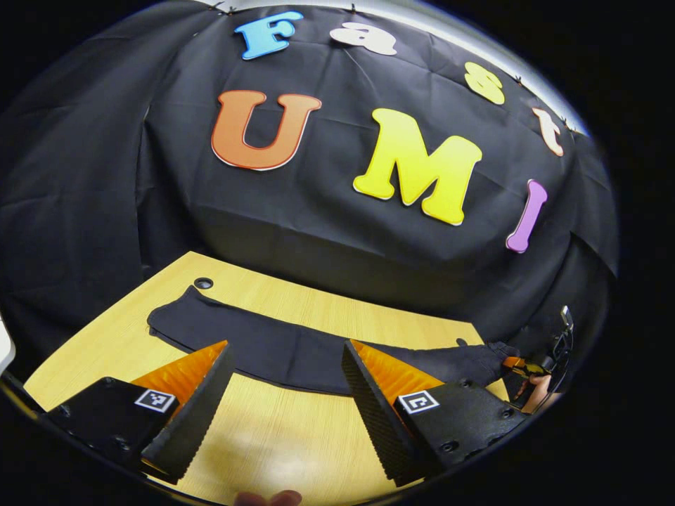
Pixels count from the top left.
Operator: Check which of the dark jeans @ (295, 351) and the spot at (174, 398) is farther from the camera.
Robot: The dark jeans @ (295, 351).
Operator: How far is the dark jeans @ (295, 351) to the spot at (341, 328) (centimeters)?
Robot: Roughly 16.3 cm.
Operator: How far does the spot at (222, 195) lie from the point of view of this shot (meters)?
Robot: Roughly 0.568 m.
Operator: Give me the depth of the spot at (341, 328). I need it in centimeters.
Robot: Roughly 54.1 cm.
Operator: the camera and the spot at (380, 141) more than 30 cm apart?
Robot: Yep.
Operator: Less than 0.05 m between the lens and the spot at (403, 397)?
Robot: Nope.
